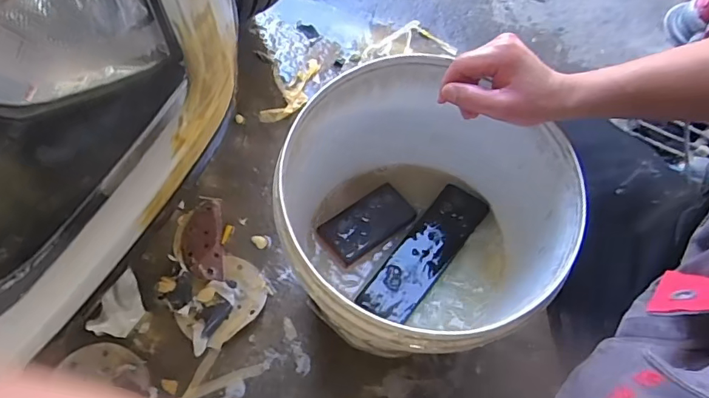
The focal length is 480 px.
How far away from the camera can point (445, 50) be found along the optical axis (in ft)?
3.572

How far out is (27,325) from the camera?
1.468ft

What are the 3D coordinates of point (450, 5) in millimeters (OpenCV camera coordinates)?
(223, -449, 1117)

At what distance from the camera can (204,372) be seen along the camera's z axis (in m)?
0.735

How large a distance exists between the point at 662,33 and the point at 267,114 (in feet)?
2.967

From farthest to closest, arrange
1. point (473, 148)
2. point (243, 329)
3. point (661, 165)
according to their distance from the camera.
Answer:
point (243, 329), point (473, 148), point (661, 165)

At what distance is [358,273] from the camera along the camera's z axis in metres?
0.667

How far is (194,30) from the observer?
418mm

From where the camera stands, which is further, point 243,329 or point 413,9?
point 413,9

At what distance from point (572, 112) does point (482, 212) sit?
0.261m

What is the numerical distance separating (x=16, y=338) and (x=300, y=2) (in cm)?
88.8

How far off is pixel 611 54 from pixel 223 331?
100.5cm

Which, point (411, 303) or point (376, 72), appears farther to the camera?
point (411, 303)

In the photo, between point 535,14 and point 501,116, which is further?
point 535,14

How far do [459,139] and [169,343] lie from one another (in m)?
0.539

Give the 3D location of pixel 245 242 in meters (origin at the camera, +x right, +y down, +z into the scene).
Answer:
(-0.187, 0.074, 0.825)

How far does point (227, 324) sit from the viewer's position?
761 mm

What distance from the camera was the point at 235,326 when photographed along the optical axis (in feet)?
2.490

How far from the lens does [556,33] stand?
1098 millimetres

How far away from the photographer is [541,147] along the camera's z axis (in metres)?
0.547

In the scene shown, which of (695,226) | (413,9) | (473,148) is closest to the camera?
(695,226)

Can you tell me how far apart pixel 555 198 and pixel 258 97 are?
61.8 cm

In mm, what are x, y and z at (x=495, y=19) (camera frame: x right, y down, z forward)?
(325, -417, 1114)
